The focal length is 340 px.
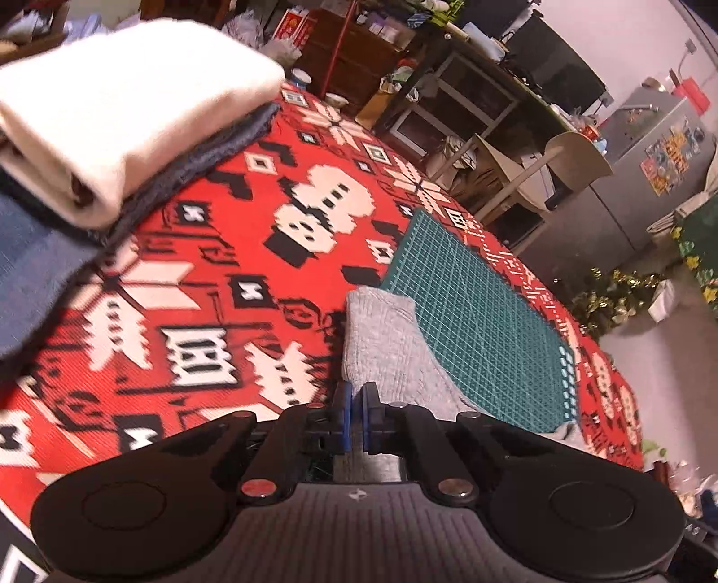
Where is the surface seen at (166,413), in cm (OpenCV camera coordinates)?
(-8.9, 4.7, 13.2)

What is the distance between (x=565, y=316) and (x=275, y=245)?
0.45 metres

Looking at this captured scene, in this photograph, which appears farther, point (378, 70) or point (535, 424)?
point (378, 70)

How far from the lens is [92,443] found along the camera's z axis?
0.342ft

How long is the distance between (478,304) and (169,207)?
0.926ft

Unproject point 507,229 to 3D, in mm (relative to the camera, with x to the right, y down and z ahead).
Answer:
(797, -448, 1618)

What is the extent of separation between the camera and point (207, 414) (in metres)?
0.14

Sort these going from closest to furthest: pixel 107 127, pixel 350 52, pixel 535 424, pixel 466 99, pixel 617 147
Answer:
pixel 107 127
pixel 535 424
pixel 617 147
pixel 350 52
pixel 466 99

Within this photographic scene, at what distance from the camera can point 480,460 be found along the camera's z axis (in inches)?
2.87

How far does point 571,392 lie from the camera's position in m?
0.34

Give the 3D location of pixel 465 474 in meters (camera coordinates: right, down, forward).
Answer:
(0.023, 0.034, 0.063)

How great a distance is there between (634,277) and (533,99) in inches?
38.74

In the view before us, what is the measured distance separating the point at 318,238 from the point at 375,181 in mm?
131

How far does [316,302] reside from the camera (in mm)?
213

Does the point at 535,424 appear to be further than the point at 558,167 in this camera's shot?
No

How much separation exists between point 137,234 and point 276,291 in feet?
0.32

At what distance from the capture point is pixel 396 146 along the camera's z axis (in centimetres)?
167.4

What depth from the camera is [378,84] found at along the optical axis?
4.652ft

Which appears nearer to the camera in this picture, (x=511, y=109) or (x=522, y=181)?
(x=522, y=181)

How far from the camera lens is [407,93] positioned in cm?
133.1

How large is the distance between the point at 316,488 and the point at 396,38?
1.88 m

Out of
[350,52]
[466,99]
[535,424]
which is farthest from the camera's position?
[466,99]

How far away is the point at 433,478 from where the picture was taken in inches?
2.44
